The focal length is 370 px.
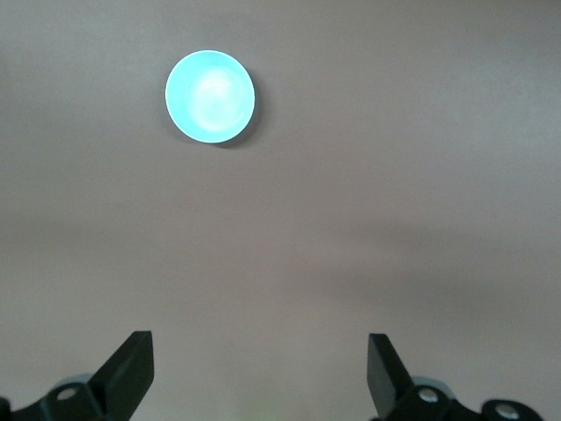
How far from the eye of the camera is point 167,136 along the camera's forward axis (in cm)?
54.2

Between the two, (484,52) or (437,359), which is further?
(437,359)

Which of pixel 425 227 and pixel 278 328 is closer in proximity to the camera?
pixel 425 227

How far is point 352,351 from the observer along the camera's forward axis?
59.9 cm

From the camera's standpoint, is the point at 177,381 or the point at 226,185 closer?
the point at 226,185

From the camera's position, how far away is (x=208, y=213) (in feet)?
1.851

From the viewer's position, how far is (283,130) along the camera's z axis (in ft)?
1.752

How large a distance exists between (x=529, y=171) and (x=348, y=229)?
0.281 m

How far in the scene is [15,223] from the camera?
1.895ft

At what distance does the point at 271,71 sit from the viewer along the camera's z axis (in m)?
0.517

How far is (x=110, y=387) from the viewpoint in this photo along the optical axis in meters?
0.115

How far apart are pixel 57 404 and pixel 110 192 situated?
1.667 ft

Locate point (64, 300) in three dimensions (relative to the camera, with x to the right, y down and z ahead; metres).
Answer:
(-0.354, 0.148, 0.604)

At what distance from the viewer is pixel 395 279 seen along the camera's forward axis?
1.877 feet

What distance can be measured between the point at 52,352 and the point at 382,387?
0.680m

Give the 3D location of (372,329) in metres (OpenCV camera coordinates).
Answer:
(0.149, 0.194, 0.590)

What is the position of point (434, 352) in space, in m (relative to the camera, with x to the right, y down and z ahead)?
(0.254, 0.234, 0.594)

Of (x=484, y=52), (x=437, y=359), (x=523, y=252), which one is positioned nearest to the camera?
(x=484, y=52)

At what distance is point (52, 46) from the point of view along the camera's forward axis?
521mm

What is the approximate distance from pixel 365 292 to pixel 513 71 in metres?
0.387

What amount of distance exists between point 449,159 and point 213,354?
486mm

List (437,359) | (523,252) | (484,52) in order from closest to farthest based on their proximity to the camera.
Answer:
(484,52) < (523,252) < (437,359)

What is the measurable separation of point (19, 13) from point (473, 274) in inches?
30.24
